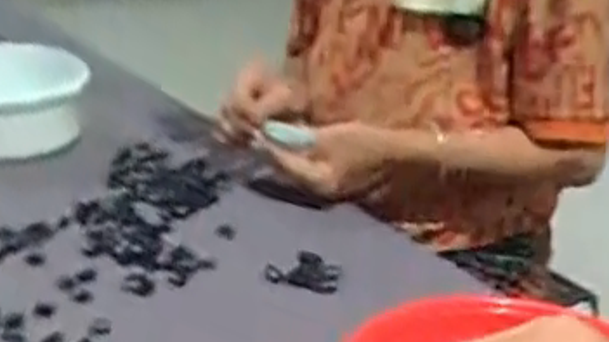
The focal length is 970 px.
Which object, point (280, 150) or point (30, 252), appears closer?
point (30, 252)

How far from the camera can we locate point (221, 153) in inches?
36.76

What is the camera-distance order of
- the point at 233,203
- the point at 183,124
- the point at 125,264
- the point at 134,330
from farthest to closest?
the point at 183,124, the point at 233,203, the point at 125,264, the point at 134,330

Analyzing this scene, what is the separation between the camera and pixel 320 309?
748 mm

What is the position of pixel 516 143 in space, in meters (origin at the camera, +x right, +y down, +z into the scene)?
(0.199, -0.026, 0.903)

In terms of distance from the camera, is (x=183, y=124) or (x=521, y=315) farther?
(x=183, y=124)

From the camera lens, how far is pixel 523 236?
103.7cm

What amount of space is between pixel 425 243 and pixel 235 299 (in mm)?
253

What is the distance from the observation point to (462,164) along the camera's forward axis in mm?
923

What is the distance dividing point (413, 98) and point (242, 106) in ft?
0.56

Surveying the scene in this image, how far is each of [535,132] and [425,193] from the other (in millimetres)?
130

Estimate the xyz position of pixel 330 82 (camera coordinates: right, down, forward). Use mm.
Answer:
(30, -100, 1106)

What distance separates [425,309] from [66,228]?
0.32m

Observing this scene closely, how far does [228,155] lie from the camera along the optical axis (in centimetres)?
92.7

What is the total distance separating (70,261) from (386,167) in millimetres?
300

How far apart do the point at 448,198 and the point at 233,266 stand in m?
0.27

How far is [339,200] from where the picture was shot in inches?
36.52

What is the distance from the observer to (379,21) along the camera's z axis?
3.219ft

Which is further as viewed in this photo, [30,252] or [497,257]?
[497,257]

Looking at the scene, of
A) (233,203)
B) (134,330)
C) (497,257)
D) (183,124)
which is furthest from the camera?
(183,124)

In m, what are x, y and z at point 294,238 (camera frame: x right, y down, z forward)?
(-0.009, 0.059, 0.847)

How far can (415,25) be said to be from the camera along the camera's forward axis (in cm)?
97.2

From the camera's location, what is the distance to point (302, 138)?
868 millimetres
